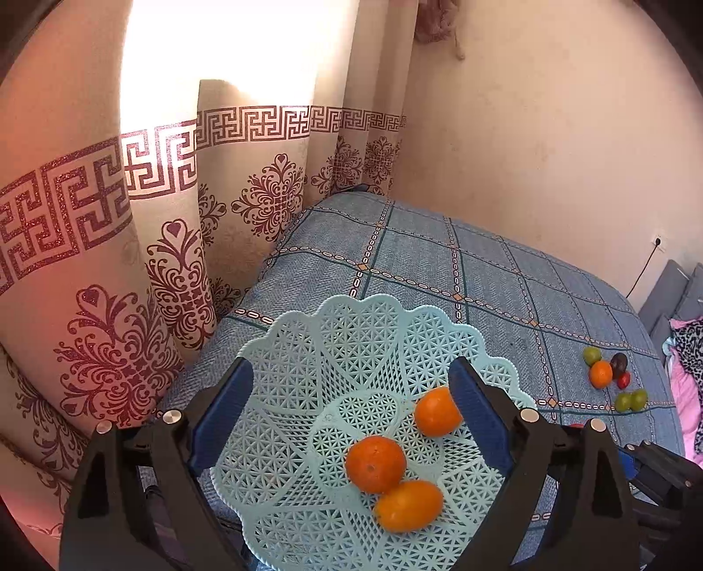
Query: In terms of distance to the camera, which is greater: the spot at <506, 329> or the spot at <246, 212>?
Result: The spot at <246, 212>.
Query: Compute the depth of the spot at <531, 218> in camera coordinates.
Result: Roughly 99.1 centimeters.
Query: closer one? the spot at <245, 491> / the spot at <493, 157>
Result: The spot at <245, 491>.
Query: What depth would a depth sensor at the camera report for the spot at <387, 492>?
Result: Roughly 13.0 centimeters.
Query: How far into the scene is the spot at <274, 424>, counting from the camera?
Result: Roughly 16.2 centimeters.
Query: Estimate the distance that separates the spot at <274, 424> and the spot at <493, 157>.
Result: Roughly 119.0 centimeters.
